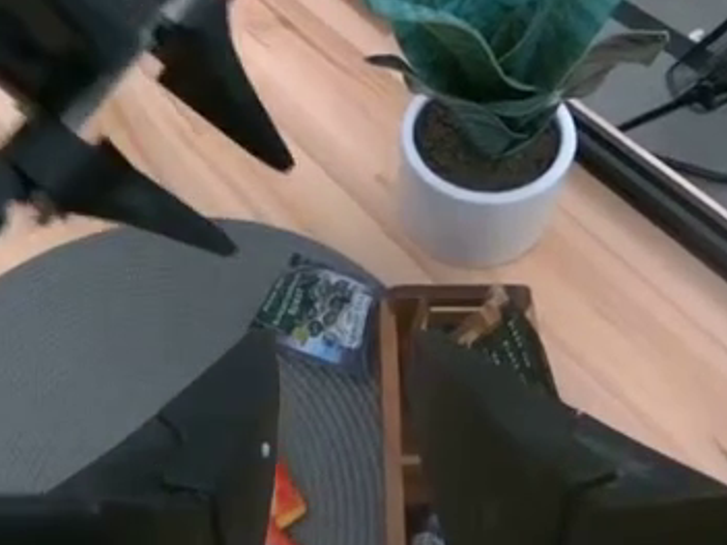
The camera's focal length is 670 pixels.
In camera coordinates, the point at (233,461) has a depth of 0.064 m.
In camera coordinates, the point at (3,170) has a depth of 0.210 m.
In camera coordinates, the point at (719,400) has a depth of 0.381 m.
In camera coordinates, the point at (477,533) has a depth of 0.085 m.
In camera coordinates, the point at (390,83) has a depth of 0.493 m.
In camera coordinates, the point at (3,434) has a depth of 0.371 m.
